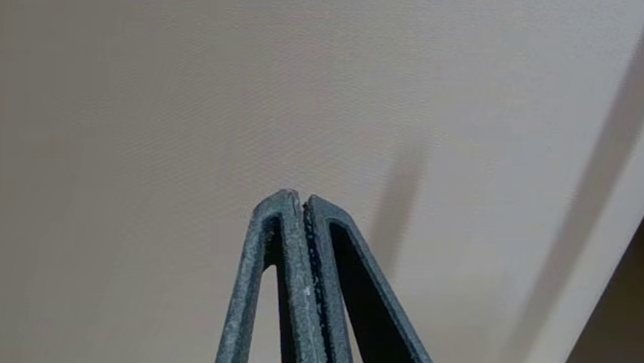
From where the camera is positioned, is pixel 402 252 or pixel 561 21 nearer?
pixel 561 21

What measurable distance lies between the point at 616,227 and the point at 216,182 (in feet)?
1.20

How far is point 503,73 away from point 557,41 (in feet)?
0.13

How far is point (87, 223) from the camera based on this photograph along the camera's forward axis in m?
0.50

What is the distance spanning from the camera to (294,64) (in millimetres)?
460

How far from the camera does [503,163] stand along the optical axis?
0.55 metres

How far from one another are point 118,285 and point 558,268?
406mm

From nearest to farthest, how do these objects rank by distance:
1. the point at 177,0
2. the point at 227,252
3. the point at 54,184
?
the point at 177,0
the point at 54,184
the point at 227,252

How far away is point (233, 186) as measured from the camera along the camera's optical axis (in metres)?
0.51

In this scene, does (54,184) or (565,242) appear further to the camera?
(565,242)

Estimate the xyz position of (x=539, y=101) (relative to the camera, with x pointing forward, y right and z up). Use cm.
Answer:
(51.8, 16.1, 5.9)

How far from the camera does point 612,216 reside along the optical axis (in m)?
0.61

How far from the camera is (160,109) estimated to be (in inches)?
18.10

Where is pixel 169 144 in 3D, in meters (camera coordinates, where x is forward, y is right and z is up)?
(0.477, -0.114, 0.027)

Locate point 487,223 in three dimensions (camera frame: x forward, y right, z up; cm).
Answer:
(58.2, 14.1, -3.7)

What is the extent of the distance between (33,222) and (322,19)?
271 mm

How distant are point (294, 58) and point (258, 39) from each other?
0.096ft

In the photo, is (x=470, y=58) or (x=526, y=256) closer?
(x=470, y=58)

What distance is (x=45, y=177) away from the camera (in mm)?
473

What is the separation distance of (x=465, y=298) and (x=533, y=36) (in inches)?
10.19

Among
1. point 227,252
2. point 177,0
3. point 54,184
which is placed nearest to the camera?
point 177,0

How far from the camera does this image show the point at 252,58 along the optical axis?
0.45m

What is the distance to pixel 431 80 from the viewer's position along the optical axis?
0.49 meters
